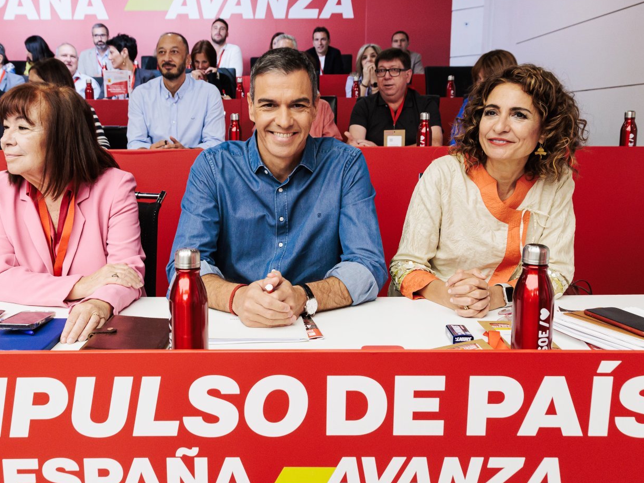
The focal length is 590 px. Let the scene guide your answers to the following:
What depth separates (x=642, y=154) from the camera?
2.94 meters

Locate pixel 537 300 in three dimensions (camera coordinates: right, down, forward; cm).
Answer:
(34, 10, 97)

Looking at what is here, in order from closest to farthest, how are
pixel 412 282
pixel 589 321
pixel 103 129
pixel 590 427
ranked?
pixel 590 427 → pixel 589 321 → pixel 412 282 → pixel 103 129

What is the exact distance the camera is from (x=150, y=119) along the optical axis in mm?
4019

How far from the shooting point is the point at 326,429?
2.38 feet

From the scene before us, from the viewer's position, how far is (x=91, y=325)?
118 cm

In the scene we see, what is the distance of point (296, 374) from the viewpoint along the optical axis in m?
0.71

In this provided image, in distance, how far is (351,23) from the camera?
30.2 ft

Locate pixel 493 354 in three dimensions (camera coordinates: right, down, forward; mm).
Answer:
(203, 134, 715)

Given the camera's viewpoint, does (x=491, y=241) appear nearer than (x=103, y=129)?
Yes

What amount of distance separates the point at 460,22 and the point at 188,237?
866 cm

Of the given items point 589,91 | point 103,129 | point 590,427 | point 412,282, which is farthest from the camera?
point 589,91

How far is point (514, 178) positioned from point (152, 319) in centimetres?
120

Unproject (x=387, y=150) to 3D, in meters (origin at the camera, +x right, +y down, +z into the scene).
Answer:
(0.30, -0.42, 2.74)

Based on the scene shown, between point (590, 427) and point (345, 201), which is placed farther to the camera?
point (345, 201)

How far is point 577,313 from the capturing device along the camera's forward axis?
130cm

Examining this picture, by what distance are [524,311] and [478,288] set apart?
0.37 m

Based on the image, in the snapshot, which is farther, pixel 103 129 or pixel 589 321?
pixel 103 129

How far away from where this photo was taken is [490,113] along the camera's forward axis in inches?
71.5

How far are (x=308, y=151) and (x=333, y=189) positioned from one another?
0.13 meters

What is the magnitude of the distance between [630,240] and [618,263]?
13 centimetres

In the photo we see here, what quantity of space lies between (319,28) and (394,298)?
7.36 m

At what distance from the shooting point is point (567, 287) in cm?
164
